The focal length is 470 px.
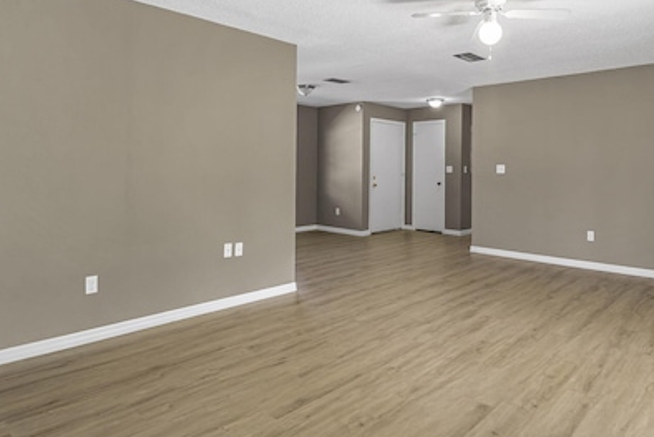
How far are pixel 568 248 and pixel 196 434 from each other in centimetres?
497

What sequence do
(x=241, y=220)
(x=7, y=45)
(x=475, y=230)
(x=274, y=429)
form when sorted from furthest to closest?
1. (x=475, y=230)
2. (x=241, y=220)
3. (x=7, y=45)
4. (x=274, y=429)

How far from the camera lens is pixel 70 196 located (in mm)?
3377

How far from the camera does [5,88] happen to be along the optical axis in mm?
3086

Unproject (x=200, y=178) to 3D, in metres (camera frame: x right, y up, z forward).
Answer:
(-1.03, 0.35, 4.03)

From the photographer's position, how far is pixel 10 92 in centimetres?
311

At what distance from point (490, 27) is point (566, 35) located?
1.45 m

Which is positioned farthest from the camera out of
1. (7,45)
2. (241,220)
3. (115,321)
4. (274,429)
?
(241,220)

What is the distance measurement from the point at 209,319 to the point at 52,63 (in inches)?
85.0

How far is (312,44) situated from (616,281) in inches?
160

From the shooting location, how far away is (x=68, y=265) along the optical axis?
342 centimetres

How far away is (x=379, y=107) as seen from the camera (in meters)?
8.48

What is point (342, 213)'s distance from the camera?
8.77 meters

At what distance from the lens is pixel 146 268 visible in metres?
3.79

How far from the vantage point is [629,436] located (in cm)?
213

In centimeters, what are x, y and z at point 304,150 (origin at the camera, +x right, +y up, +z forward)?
(-38, 130, 883)

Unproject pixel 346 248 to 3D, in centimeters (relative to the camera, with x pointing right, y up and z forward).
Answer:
(32, -43, 716)

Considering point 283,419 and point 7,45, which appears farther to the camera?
point 7,45

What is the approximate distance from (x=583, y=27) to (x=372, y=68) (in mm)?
2476

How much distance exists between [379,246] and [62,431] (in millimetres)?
5304

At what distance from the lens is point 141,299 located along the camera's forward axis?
3.78m

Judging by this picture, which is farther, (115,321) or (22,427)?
(115,321)

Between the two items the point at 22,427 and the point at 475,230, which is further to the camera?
the point at 475,230
